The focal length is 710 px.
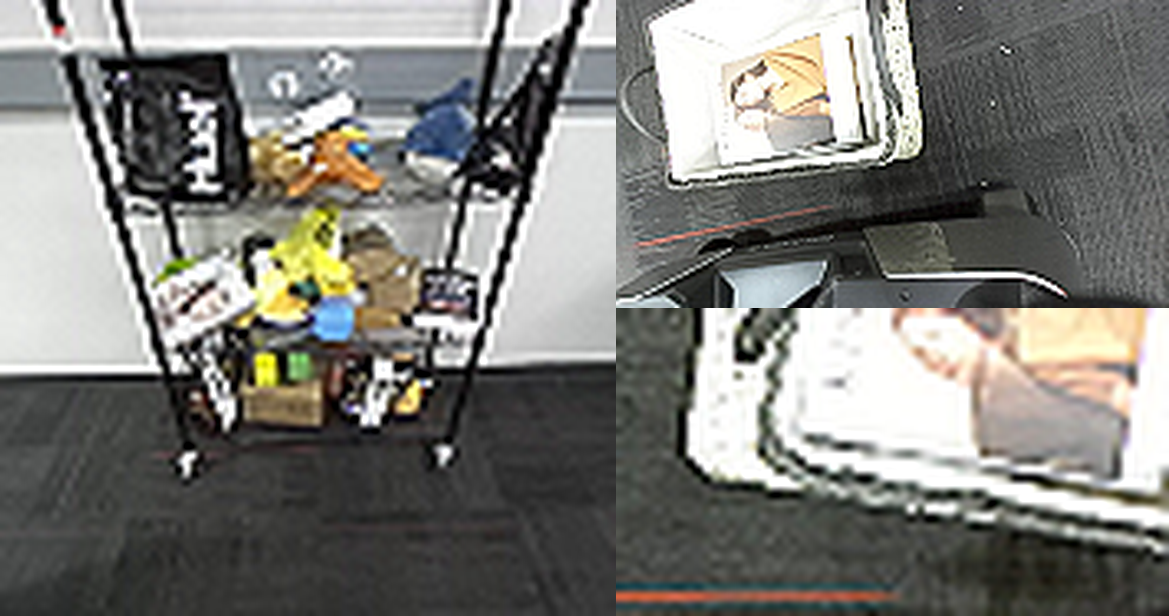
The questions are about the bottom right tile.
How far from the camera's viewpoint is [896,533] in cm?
55.9

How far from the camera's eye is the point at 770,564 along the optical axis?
1.666 feet

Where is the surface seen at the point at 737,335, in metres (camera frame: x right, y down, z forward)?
(-0.078, -0.065, 0.359)

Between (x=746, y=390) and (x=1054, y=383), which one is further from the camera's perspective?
(x=1054, y=383)

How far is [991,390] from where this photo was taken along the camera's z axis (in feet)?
1.52

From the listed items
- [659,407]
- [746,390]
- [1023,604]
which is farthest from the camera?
[1023,604]

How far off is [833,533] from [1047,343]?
19.4 centimetres

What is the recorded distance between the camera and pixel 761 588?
0.51m

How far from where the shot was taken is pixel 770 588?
508 millimetres

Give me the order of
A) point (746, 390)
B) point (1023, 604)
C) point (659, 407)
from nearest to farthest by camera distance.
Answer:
point (746, 390) < point (659, 407) < point (1023, 604)

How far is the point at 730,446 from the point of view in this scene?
0.38 m

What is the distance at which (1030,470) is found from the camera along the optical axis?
482 mm

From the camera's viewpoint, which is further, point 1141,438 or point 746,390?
point 1141,438

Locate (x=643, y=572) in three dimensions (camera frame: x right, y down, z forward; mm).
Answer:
(-170, 75, 462)

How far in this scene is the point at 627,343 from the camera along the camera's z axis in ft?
1.49

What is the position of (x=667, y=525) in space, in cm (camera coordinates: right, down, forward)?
(-15.4, 4.3, 47.0)

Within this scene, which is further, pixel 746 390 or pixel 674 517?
pixel 674 517

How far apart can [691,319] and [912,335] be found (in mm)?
155

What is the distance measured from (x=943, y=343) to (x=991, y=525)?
20.4 cm

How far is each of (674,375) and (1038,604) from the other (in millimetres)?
360

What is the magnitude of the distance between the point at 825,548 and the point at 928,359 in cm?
16.8

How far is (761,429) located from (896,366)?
0.404ft

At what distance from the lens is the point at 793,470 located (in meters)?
0.34
